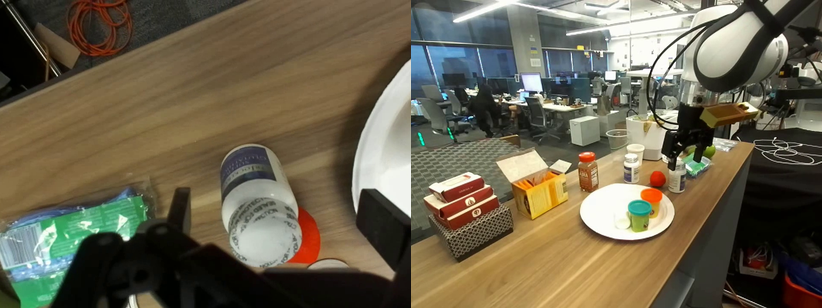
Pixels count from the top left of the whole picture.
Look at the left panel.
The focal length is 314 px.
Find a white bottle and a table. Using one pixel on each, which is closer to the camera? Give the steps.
White bottle: at (255, 196), depth ~ 17.6 cm
Table: at (134, 128), depth ~ 22.9 cm
Compare the depths: 17.6 < 22.9
Closer: white bottle
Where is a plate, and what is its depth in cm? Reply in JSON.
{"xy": [405, 188], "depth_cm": 25.3}
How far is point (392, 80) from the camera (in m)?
0.20
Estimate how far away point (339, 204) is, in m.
0.26
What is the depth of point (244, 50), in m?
0.21
